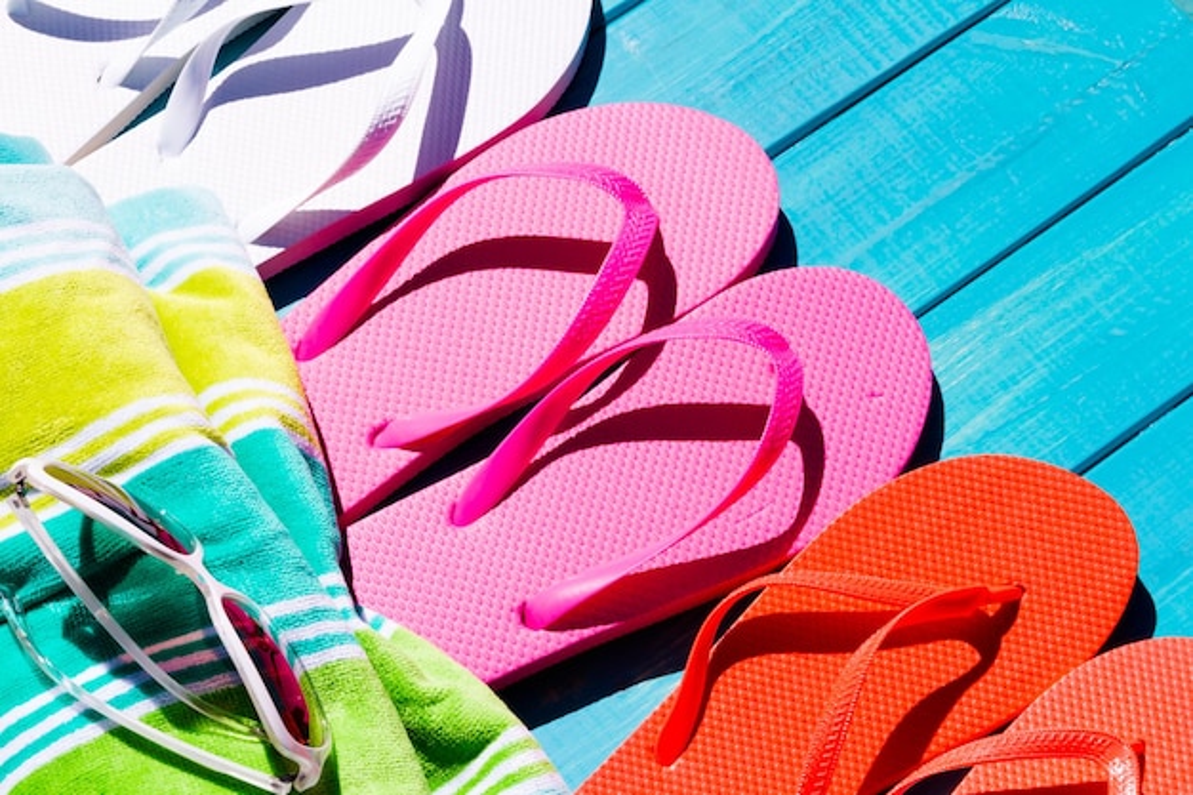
The pink flip flop strap located at column 568, row 340 has a width of 78 mm.
The distance of the pink flip flop located at column 656, row 473 from the sunglasses lens located at column 277, row 675 is about 163 mm.
The depth of the pink flip flop located at column 656, row 473 is 802 mm.
The actual length of the sunglasses lens located at column 277, row 675 is close to 54 mm.
The pink flip flop located at column 656, row 473 has a width of 94 mm.
From the look of it, the pink flip flop strap located at column 568, row 340 is 795 mm from the camera.
